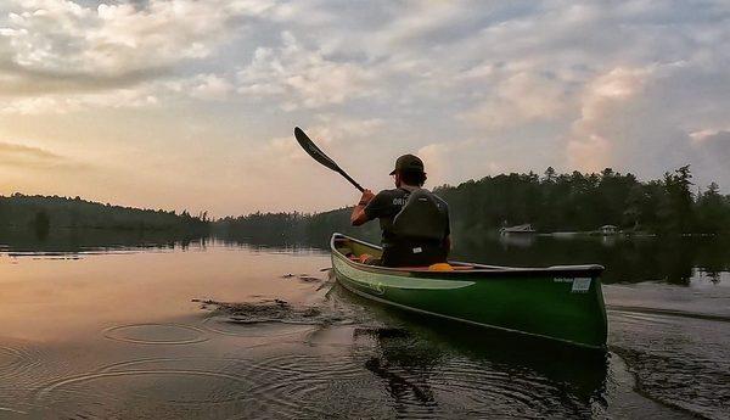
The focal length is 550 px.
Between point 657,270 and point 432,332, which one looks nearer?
point 432,332

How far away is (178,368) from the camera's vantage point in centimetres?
561

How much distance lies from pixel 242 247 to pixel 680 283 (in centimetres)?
2897

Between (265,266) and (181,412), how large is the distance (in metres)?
16.4

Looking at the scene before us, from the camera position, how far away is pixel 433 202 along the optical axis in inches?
363

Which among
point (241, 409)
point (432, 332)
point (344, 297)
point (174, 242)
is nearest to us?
point (241, 409)

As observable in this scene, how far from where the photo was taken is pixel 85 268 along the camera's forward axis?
58.4ft

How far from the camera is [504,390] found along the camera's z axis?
4.90m

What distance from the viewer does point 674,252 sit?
119 feet

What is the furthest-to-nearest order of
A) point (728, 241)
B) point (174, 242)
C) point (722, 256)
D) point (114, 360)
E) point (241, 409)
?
point (728, 241), point (174, 242), point (722, 256), point (114, 360), point (241, 409)

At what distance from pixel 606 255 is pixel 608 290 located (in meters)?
20.9

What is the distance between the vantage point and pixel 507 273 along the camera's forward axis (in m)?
7.00

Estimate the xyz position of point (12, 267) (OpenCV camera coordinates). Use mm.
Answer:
(-11396, 1850, 17734)

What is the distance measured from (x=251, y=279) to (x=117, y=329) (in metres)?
7.76

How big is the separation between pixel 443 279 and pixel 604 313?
236 cm

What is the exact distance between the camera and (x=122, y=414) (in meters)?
4.20

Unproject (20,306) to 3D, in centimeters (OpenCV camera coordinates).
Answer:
(-623, 174, 991)

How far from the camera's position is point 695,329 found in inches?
303

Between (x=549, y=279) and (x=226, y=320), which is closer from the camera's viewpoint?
(x=549, y=279)

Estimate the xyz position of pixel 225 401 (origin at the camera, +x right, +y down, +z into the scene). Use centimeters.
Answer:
(-115, 158, 454)

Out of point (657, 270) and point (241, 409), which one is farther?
point (657, 270)

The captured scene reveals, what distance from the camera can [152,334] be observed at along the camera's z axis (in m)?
7.42

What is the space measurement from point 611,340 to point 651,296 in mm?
5367
